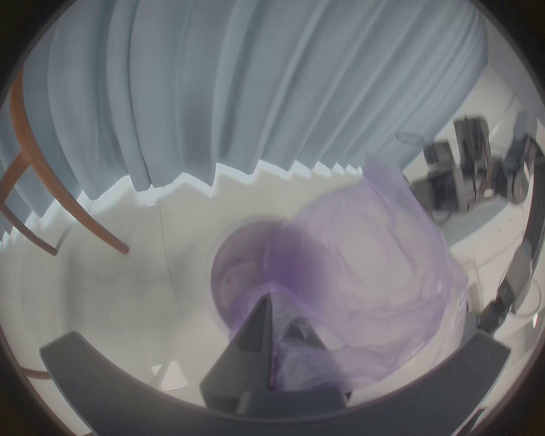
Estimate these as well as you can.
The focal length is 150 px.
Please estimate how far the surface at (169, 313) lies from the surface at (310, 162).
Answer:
~85.6 cm.
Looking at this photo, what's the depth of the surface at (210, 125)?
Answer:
~32.6 cm.
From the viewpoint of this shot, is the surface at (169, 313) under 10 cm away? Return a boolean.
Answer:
False
